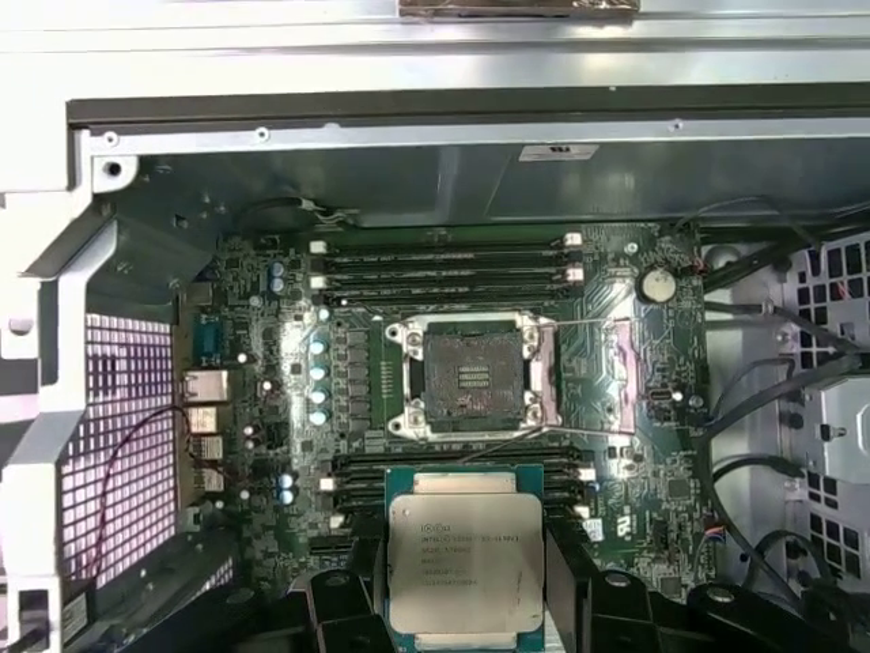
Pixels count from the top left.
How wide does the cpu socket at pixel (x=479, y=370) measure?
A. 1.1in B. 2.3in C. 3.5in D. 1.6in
C
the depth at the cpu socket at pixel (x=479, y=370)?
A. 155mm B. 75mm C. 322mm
C
